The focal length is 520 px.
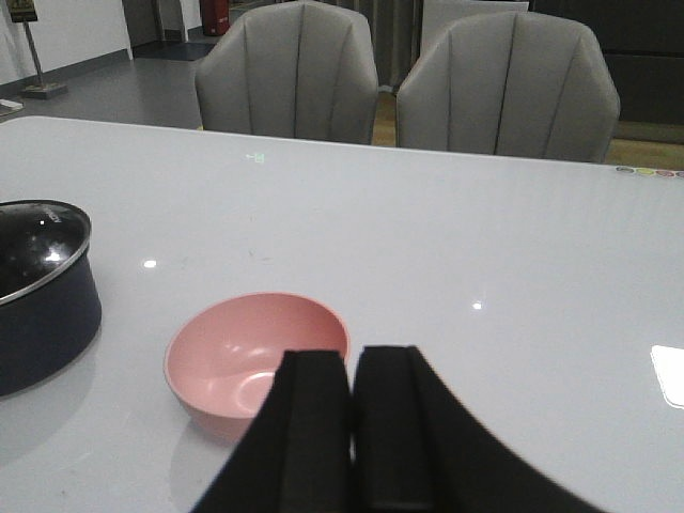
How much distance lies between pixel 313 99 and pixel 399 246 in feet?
2.818

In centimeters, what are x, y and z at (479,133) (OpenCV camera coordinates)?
(34.0, -26.9, 127.7)

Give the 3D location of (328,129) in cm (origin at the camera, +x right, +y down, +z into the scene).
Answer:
(-2.7, -30.0, 138.3)

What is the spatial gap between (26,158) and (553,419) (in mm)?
868

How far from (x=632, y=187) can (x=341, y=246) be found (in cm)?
44.1

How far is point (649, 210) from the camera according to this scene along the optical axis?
69.9cm

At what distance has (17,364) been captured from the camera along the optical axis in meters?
0.415

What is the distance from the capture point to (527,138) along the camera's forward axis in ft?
4.060

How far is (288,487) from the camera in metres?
0.075

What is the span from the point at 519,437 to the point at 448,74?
1007mm

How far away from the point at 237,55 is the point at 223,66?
0.049m

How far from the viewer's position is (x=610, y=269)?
1.915 ft

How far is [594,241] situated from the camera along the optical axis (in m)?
0.635

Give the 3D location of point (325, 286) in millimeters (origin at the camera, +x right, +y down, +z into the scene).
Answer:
(-14, 45, 556)

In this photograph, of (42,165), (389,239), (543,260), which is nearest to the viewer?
(543,260)

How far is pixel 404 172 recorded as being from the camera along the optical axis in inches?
32.10

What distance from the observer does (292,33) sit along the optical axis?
137.0 centimetres

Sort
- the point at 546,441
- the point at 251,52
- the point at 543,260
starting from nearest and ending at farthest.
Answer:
the point at 546,441
the point at 543,260
the point at 251,52

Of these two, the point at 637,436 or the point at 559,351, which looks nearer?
the point at 637,436

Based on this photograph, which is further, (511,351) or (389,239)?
(389,239)

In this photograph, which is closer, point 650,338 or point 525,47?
point 650,338

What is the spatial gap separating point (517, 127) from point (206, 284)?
941mm

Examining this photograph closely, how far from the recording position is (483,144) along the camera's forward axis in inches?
50.63
